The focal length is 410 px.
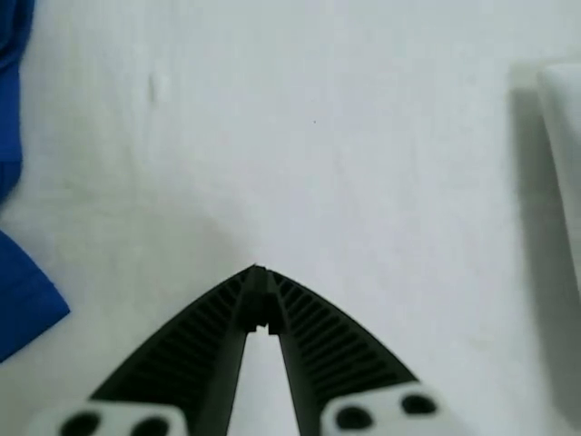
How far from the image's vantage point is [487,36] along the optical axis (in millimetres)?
142

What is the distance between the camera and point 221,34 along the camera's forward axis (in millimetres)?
149

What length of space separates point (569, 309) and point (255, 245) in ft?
0.363

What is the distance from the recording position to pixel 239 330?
0.347ft

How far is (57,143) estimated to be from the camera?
0.506 ft

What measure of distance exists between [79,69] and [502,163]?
156 mm

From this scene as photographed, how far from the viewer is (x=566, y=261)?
14.1 centimetres

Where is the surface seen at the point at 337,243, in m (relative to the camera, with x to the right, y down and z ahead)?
(0.017, 0.009, 0.147)

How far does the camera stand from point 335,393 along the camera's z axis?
7.9 centimetres

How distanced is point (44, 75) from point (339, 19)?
0.365ft

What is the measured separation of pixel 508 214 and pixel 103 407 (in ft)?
0.436

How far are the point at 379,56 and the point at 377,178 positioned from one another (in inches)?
1.68

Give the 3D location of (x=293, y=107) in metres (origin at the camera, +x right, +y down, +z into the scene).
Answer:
(0.001, -0.040, 0.147)

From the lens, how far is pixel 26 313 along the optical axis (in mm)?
150

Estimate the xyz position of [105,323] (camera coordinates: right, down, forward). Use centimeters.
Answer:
(-6.9, 4.0, 15.4)

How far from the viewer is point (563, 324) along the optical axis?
0.141 meters

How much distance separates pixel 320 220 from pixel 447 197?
0.045m

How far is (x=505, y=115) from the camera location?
0.142 m
